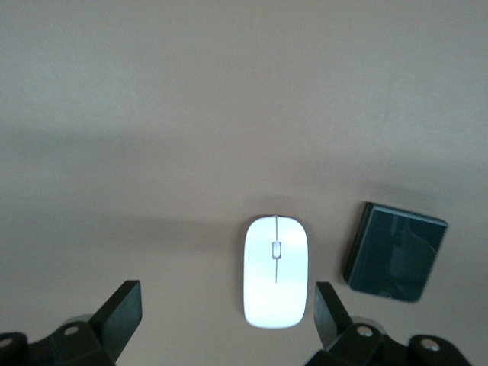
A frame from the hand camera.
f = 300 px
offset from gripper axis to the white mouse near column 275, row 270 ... Right: 3.6 centimetres and down: 2.0 centimetres.
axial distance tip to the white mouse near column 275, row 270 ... 9.5 centimetres.
